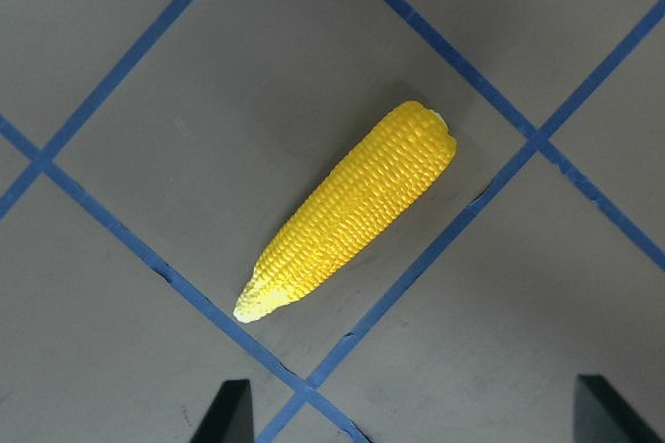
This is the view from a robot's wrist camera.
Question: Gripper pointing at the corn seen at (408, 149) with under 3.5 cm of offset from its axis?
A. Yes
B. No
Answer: B

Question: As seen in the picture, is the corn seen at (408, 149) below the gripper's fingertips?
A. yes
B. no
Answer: B

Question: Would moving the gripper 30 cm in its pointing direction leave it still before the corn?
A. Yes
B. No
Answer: B

